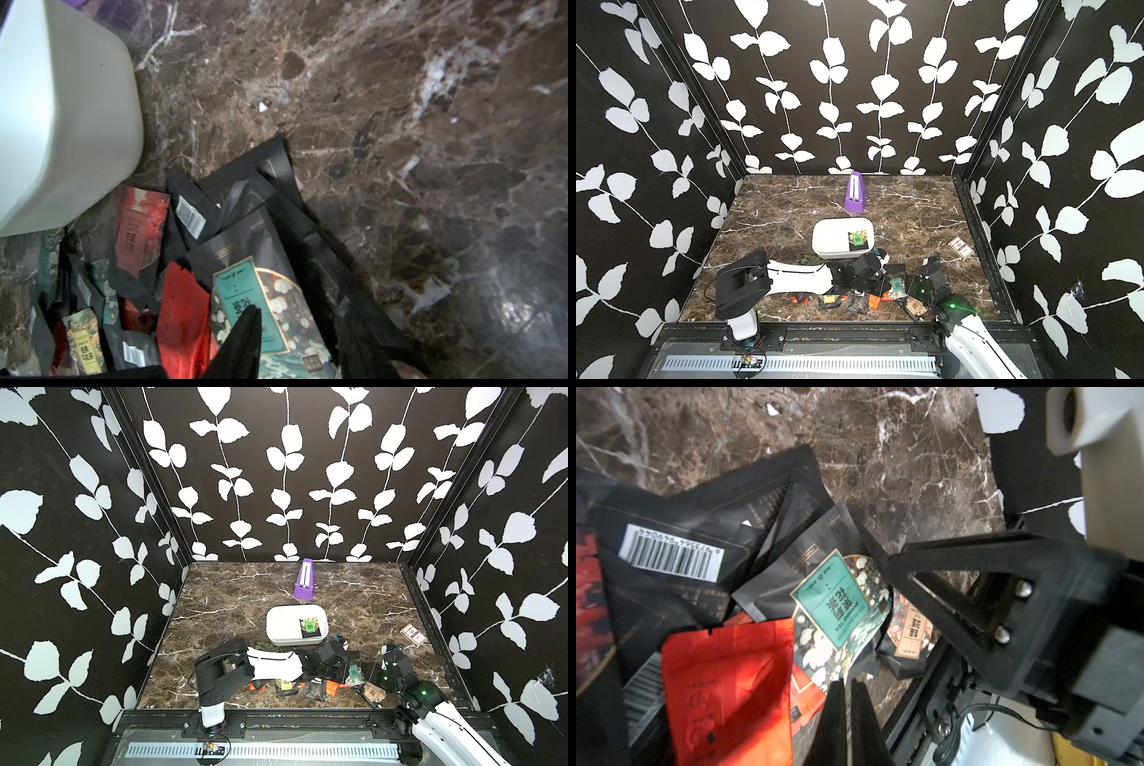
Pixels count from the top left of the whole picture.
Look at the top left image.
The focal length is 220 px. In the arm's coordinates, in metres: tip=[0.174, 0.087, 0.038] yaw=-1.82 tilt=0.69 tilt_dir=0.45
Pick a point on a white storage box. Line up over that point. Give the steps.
White storage box: pixel (51, 119)
Going straight down, the gripper lands at: (321, 289)
Offset right in the picture ≈ -0.161 m
Offset up in the picture ≈ 0.091 m
Picture right, in the arm's axes = (cos(yaw), sin(yaw)) = (cos(-1.82), sin(-1.82)) = (-0.247, -0.969)
Picture up, in the arm's axes = (-sin(yaw), cos(yaw)) = (0.969, -0.247)
Move = offset right × picture right + offset up × picture up = -0.161 × (-0.247, -0.969) + 0.091 × (0.969, -0.247) = (0.128, 0.134) m
New position = tip + move = (0.174, 0.087) + (0.128, 0.134) = (0.302, 0.221) m
Length of the move = √(0.128² + 0.134²) = 0.185 m
Already lined up (within 0.02 m)? 0.185 ≥ 0.02, so no
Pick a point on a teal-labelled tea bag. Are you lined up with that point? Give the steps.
Teal-labelled tea bag: pixel (244, 290)
Going straight down, the gripper lands at: (321, 289)
Offset right in the picture ≈ -0.041 m
Offset up in the picture ≈ -0.003 m
Picture right, in the arm's axes = (cos(yaw), sin(yaw)) = (cos(-1.82), sin(-1.82)) = (-0.247, -0.969)
Picture up, in the arm's axes = (-sin(yaw), cos(yaw)) = (0.969, -0.247)
Move = offset right × picture right + offset up × picture up = -0.041 × (-0.247, -0.969) + (-0.003) × (0.969, -0.247) = (0.007, 0.040) m
New position = tip + move = (0.174, 0.087) + (0.007, 0.040) = (0.181, 0.127) m
Length of the move = √(0.007² + 0.040²) = 0.041 m
Lined up (within 0.02 m)? 0.041 ≥ 0.02, so no
